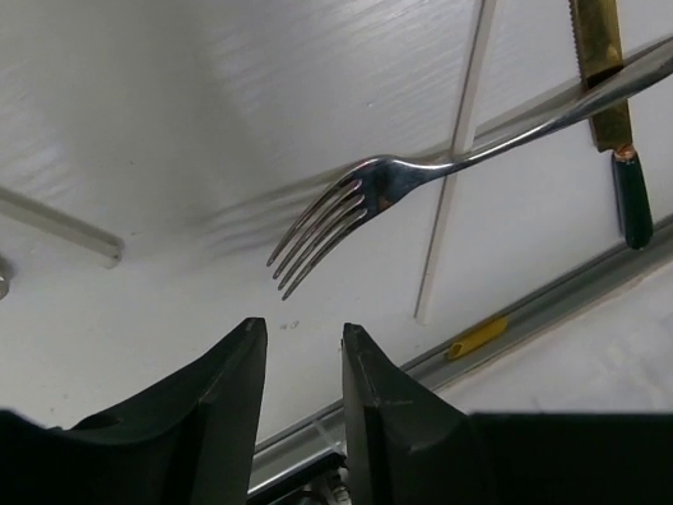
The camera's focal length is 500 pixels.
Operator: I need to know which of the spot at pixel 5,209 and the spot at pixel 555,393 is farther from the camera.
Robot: The spot at pixel 555,393.
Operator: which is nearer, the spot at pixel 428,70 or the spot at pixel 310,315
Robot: The spot at pixel 428,70.
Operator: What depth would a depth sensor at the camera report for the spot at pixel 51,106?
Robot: About 12.0 cm.
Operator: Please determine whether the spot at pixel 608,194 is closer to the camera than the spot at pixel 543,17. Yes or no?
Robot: No.
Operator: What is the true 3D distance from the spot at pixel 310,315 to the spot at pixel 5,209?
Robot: About 12.2 cm.
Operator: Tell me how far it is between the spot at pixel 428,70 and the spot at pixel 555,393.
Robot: About 34.6 cm.
